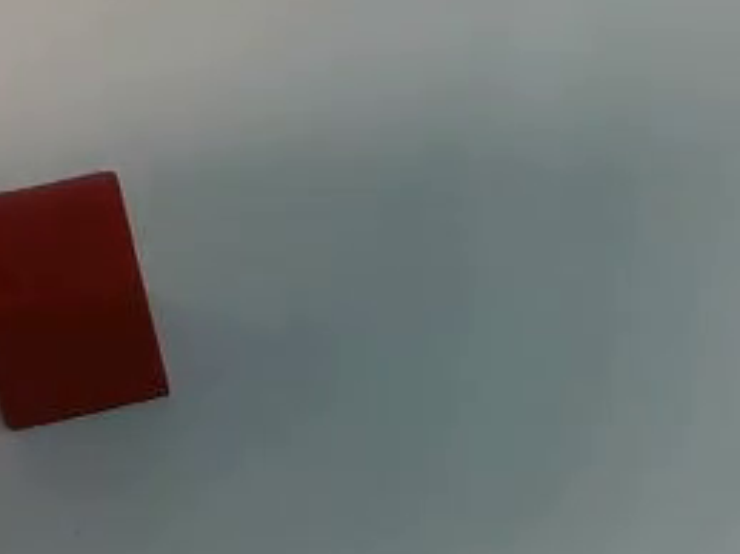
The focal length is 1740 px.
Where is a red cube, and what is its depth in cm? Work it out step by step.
Location: (52, 278)
Endpoints: (28, 188), (82, 413)
Apparent span = √((82 − 28)² + (413 − 188)²) = 231 px
Real span ≈ 6.7 cm
Distance from the camera = focal length × real span ÷ apparent span = 1740 × 6.7 ÷ 231 = 50.5 cm
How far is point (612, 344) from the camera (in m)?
0.522
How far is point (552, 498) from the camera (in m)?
0.481
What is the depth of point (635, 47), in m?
0.623
